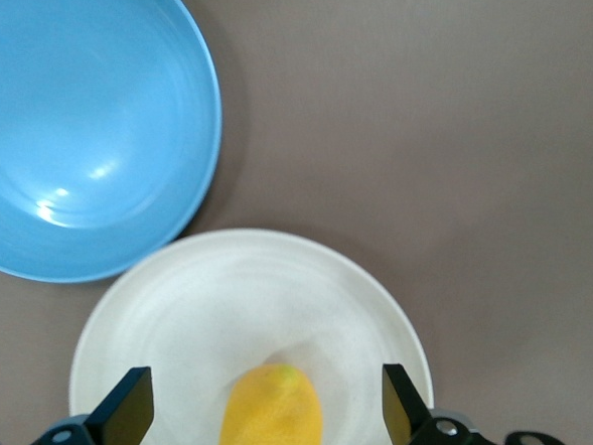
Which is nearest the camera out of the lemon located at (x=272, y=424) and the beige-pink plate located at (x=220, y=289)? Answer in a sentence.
The lemon is nearer.
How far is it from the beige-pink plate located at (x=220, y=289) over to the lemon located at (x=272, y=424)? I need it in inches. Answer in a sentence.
I get 3.2 inches.
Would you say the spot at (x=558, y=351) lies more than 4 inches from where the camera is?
Yes
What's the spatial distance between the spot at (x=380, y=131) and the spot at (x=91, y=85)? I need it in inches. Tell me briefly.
Estimated: 7.0 inches.
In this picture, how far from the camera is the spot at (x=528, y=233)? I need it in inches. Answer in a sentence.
I'd estimate 9.9 inches.
